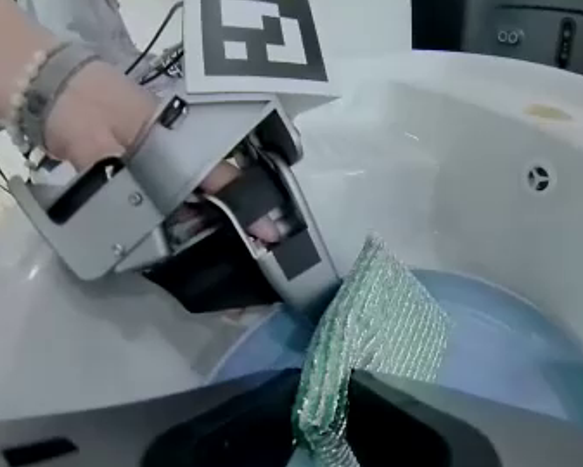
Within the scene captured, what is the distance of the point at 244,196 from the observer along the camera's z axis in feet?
0.372

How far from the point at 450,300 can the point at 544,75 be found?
236 mm

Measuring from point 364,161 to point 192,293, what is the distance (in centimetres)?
17.6

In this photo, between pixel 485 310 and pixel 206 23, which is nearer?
pixel 206 23

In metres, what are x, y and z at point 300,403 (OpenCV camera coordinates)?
(0.002, 0.067, 0.091)

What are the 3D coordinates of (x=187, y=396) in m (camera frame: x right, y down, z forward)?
(-0.033, 0.050, 0.071)

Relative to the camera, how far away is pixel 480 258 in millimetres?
187

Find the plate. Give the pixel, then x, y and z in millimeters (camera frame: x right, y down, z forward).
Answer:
(519,351), at (150, 79, 125)

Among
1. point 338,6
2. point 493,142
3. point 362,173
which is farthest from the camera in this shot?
point 338,6

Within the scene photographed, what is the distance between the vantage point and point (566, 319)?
0.112 m

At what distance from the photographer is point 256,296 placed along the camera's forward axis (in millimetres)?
166

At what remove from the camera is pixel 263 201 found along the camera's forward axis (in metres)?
0.115

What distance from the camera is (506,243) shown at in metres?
0.162

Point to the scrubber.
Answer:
(372, 324)

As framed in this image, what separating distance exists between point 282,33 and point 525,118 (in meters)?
0.170

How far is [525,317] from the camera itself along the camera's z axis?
5.09 inches

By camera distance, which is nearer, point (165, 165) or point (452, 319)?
point (165, 165)

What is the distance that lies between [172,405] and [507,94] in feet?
1.004

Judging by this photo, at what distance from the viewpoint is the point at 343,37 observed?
388mm
